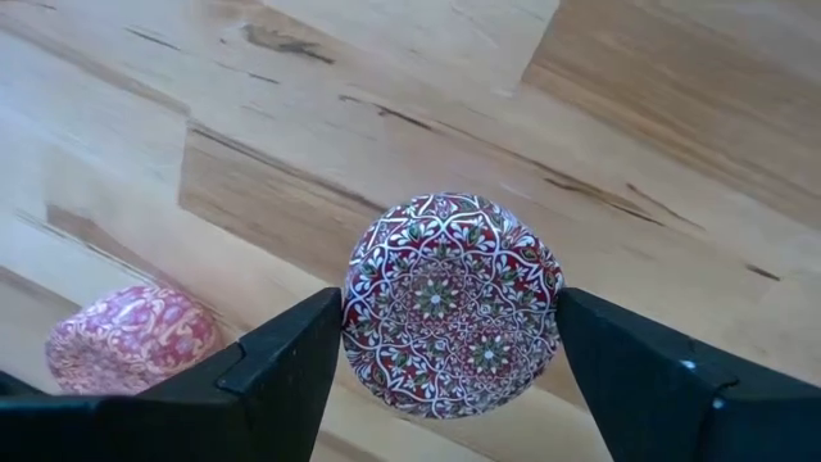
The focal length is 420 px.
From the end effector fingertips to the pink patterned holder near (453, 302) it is 5 millimetres.
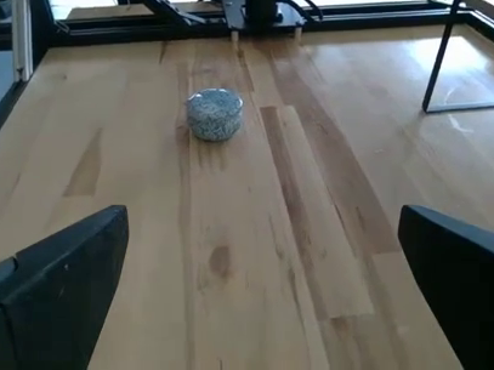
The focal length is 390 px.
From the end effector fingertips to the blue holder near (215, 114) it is 319 millimetres.
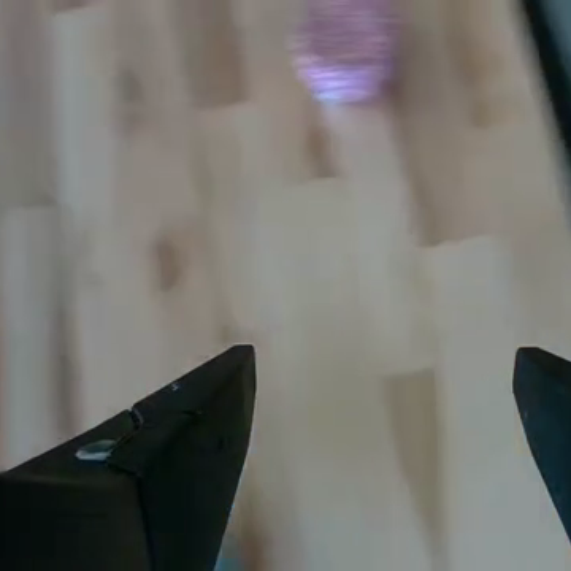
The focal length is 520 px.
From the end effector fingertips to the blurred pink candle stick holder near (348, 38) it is 279 millimetres.
